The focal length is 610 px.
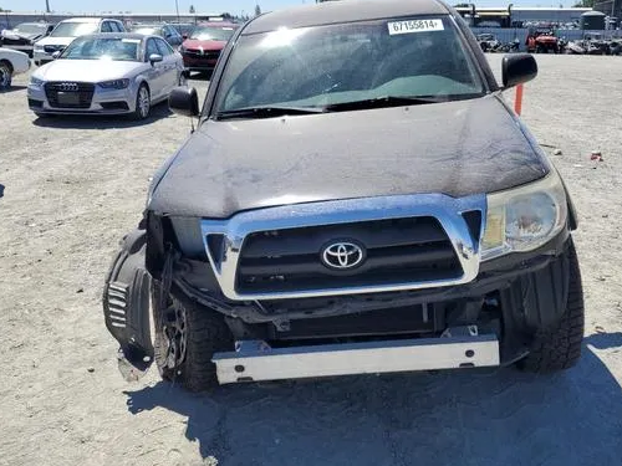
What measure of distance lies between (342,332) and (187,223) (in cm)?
82

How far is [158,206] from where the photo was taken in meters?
2.69

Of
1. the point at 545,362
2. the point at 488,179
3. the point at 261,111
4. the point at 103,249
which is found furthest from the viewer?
the point at 103,249

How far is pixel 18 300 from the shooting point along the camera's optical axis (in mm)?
4460

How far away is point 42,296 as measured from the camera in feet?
14.7

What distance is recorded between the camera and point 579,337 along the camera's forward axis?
9.48ft

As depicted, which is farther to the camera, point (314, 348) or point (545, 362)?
point (545, 362)

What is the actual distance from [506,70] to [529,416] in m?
2.22

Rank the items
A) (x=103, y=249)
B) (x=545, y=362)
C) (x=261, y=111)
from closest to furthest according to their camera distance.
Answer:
(x=545, y=362) → (x=261, y=111) → (x=103, y=249)

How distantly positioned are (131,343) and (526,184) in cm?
196

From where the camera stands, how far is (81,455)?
286cm

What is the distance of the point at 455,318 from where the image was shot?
261 cm

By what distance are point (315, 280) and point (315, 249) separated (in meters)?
0.14

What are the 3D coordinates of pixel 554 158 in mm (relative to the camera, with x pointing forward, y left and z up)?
(7881, -3196, 980)

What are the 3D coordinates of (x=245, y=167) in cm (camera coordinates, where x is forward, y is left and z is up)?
(282, 30, 30)

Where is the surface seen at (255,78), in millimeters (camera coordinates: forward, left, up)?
(3853, 346, 970)

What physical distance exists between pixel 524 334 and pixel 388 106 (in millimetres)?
1532

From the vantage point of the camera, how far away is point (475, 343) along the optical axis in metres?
2.46

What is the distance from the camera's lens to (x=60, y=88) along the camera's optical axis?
10.9 meters

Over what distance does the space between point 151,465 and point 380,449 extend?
3.31 ft

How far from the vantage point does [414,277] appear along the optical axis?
2.41m

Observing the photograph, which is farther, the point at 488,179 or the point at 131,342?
the point at 131,342

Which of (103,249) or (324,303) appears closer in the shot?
(324,303)
